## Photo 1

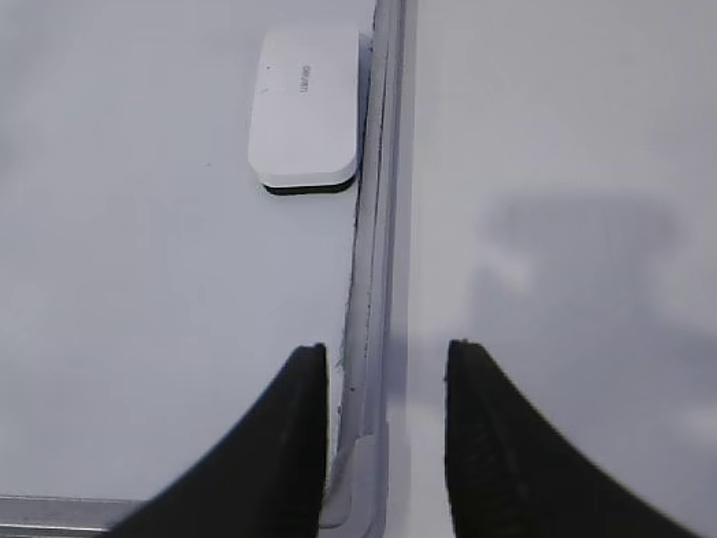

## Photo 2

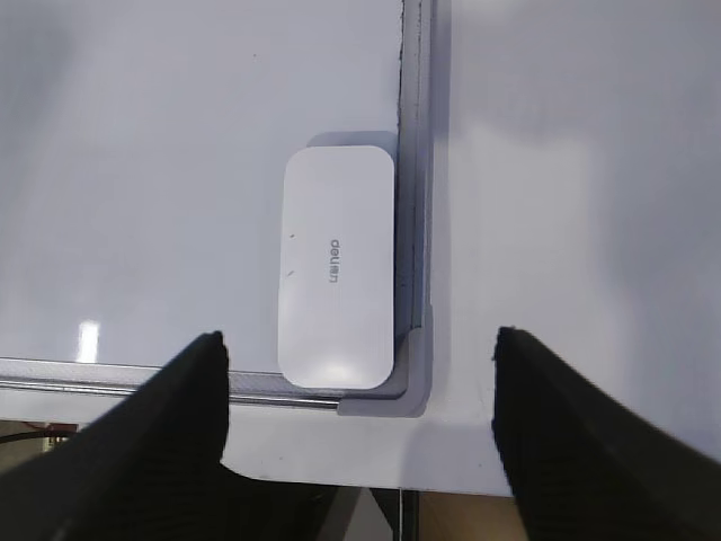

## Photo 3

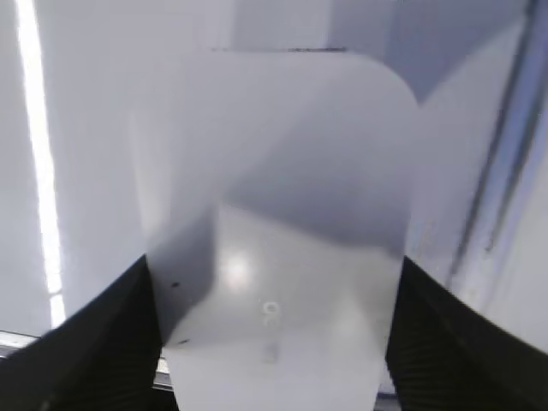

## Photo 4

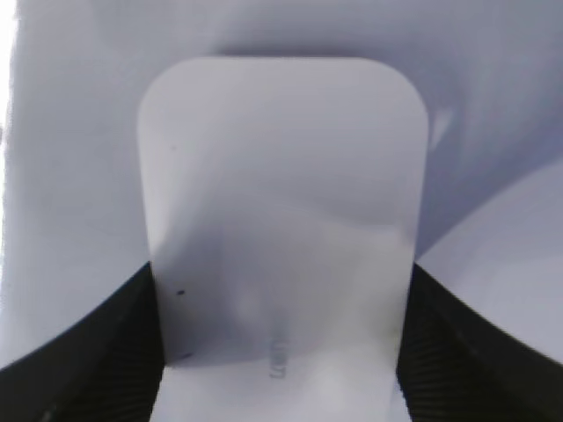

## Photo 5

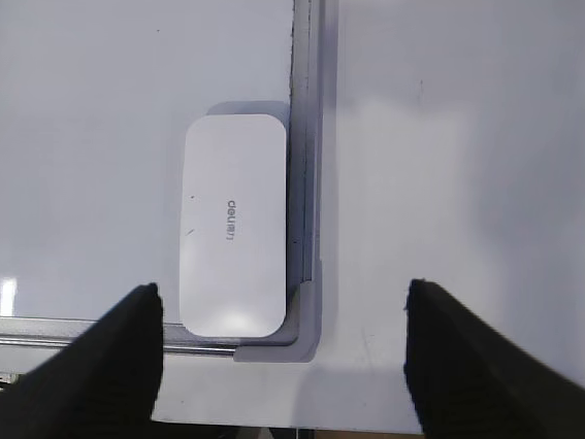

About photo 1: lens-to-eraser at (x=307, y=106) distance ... 403 millimetres.
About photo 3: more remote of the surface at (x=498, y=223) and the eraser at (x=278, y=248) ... The surface at (x=498, y=223).
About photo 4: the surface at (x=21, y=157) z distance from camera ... 119 millimetres.
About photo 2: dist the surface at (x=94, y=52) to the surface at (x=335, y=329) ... 250 millimetres.
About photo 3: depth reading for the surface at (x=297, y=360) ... 113 millimetres.
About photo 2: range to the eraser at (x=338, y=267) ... 291 millimetres.
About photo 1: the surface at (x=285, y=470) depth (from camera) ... 81 millimetres.
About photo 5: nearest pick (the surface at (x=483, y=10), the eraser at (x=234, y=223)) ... The eraser at (x=234, y=223).
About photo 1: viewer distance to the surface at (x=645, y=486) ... 292 millimetres.
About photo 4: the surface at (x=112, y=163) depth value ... 119 millimetres.
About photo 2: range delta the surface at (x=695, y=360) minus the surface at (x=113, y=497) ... 234 millimetres.
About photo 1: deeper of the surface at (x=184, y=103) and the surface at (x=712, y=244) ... The surface at (x=184, y=103).
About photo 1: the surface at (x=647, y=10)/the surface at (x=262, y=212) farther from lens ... The surface at (x=647, y=10).
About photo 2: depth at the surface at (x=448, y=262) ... 325 millimetres.
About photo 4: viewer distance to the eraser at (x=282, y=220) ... 100 millimetres.
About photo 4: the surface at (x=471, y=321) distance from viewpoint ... 85 millimetres.
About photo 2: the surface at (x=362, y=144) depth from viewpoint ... 335 millimetres.
